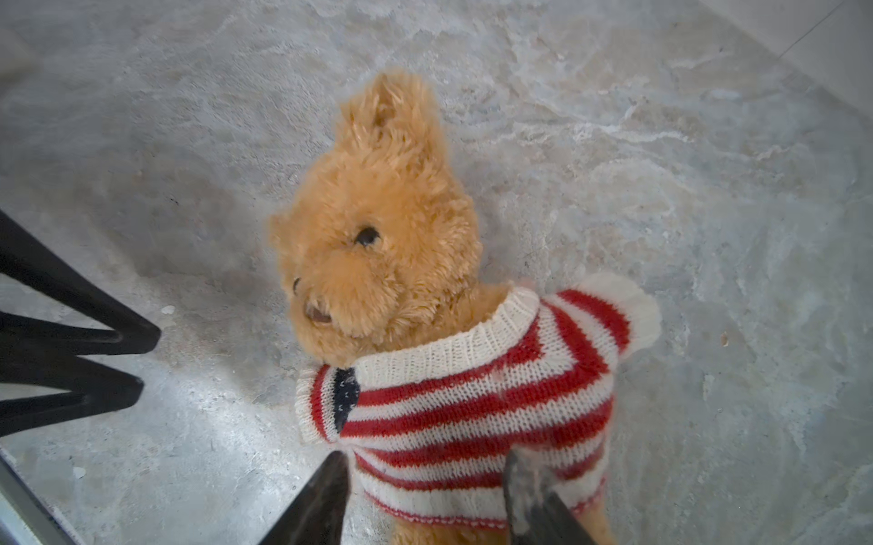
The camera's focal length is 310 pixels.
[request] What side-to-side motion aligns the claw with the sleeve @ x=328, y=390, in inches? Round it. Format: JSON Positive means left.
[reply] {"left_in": 2}
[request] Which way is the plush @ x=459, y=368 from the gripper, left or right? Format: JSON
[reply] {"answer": "right"}
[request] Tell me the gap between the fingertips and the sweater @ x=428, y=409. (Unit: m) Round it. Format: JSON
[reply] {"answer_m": 0.04}
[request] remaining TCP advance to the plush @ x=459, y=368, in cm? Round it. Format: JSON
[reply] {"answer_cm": 4}
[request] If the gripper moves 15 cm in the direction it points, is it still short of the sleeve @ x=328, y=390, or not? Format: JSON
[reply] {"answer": false}
